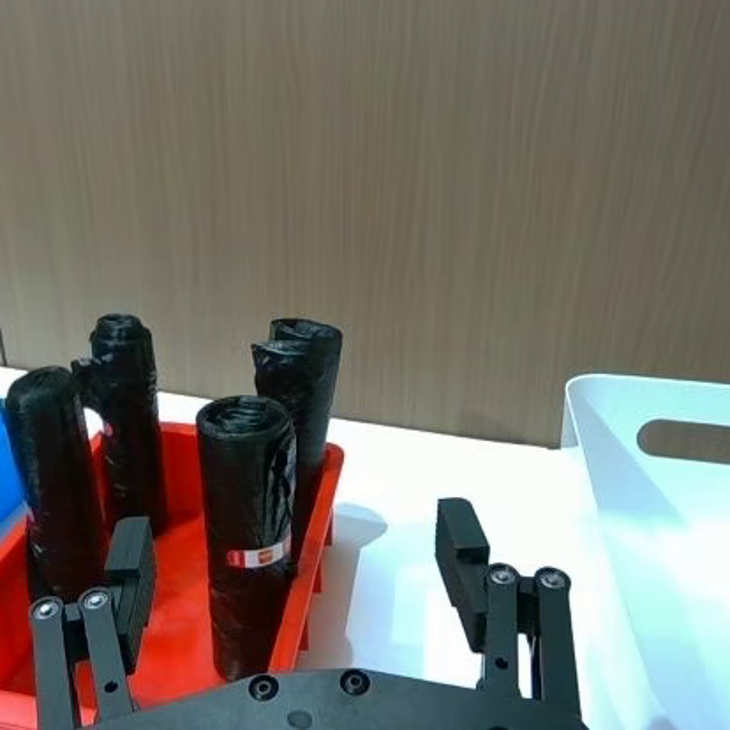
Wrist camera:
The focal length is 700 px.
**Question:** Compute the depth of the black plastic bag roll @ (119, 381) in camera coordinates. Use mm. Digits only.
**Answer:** 439

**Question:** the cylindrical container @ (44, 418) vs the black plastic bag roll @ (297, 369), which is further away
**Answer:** black plastic bag roll

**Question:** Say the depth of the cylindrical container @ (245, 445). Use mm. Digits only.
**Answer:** 314

